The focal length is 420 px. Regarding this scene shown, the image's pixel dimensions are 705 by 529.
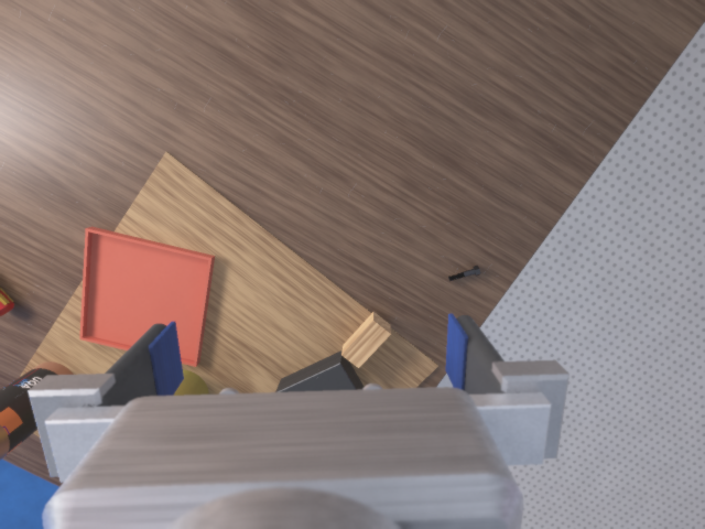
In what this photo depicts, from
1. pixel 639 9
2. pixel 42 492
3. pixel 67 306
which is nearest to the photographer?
pixel 639 9

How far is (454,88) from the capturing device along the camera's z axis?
385mm

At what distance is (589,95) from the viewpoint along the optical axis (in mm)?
380

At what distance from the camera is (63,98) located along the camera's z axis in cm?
40.6

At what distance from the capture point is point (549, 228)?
414 millimetres

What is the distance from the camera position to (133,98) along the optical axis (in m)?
0.40

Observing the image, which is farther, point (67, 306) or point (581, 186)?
point (67, 306)

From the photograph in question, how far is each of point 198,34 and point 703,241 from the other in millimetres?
1356

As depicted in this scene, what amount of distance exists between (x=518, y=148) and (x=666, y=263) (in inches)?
42.30

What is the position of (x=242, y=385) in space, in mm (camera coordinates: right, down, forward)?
(-124, 136, 477)

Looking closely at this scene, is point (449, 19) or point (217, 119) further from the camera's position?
point (217, 119)

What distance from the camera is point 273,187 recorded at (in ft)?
1.37

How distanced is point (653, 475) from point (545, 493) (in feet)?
1.12

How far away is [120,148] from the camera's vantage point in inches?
16.38

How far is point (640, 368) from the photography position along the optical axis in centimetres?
127.1

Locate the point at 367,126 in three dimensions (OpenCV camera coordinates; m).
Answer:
(0.014, -0.130, 0.398)

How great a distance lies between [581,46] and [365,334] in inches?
12.83
